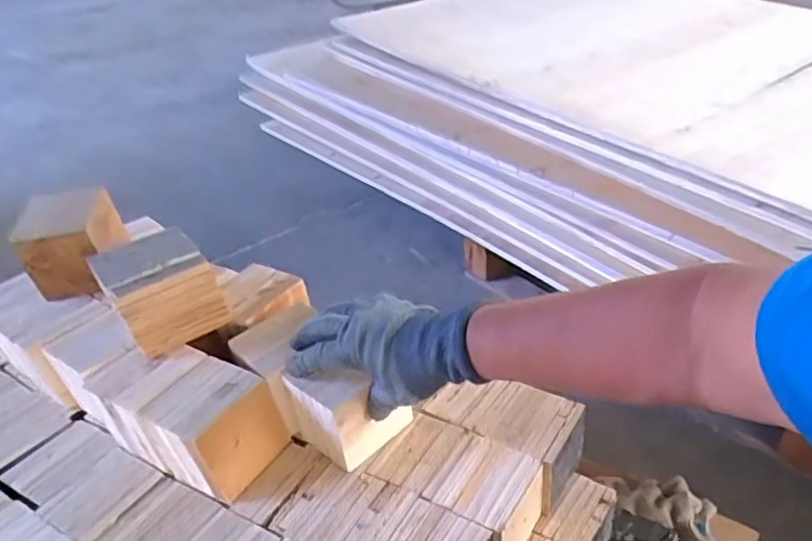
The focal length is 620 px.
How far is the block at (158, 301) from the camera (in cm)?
62.0
